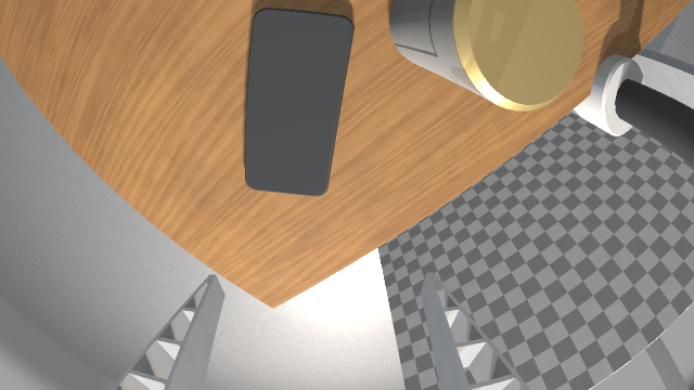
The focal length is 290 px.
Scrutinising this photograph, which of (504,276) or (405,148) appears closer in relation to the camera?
(405,148)

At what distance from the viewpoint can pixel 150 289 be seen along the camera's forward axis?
1.281 meters

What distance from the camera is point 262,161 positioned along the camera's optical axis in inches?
8.91

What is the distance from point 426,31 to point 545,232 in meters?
0.565

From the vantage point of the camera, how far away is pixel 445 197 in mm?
267

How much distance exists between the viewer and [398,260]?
2.467 ft

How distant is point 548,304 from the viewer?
1.330 ft

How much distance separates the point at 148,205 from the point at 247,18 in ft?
0.682

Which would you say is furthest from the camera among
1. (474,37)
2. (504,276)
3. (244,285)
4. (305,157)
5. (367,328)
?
(367,328)

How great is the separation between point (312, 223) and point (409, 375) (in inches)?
17.26

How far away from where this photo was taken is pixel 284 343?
1582mm

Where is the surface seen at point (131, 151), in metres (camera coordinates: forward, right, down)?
(0.217, -0.203, -0.041)

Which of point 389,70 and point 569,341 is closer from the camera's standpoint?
point 389,70

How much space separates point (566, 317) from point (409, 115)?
452 mm

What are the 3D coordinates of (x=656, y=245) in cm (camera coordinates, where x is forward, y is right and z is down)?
(29.3, 55.1, 9.0)

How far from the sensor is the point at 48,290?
53.08 inches

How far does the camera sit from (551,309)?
0.396m
